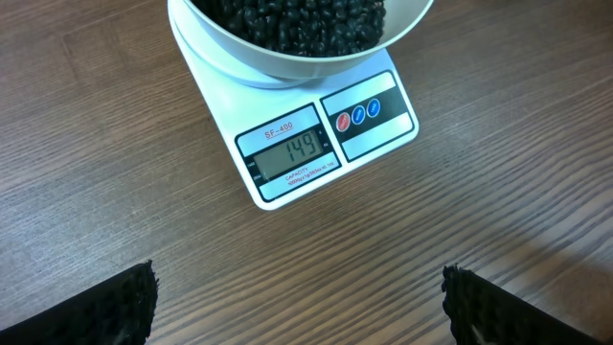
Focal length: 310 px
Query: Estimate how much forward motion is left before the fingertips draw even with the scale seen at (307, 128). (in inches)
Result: Around 6.4 in.
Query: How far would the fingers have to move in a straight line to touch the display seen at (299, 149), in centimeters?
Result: Around 15.5 cm.
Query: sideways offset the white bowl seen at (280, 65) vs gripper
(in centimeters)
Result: Left: 1.5 cm.
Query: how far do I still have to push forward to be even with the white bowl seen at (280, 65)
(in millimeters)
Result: Around 112 mm.
